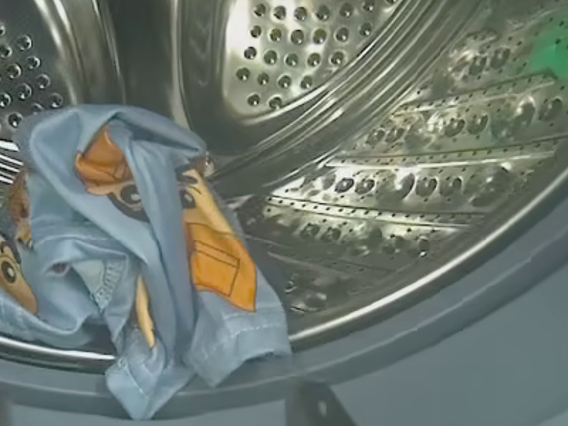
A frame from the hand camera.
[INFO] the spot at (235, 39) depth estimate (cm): 48.1
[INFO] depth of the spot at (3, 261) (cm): 23.2
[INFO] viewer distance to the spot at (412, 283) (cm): 26.8
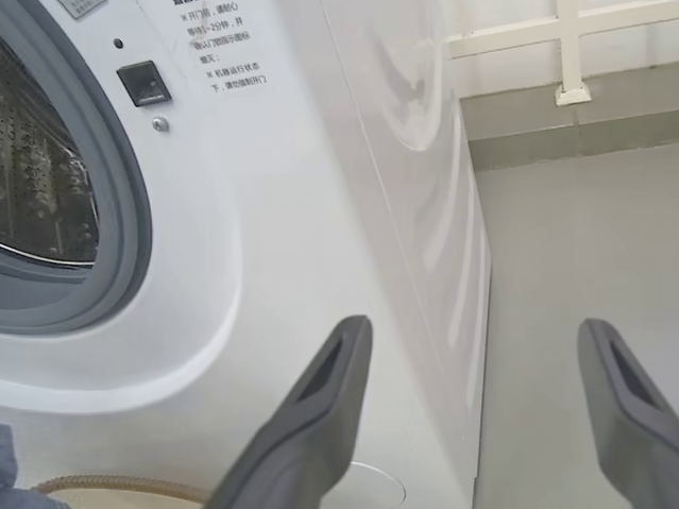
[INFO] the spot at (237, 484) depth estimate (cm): 7.3
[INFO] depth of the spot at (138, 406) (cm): 47.8
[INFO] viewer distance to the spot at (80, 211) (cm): 53.5
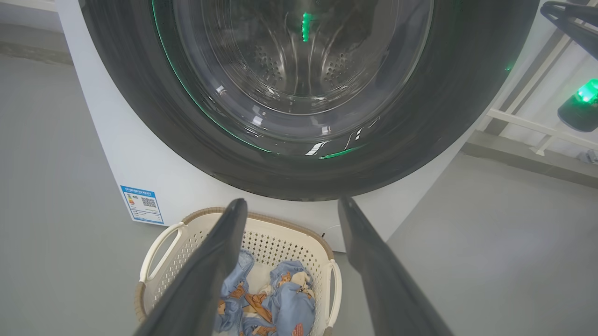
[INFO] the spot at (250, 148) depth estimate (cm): 35.0
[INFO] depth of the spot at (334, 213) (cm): 47.4
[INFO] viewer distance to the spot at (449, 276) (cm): 59.1
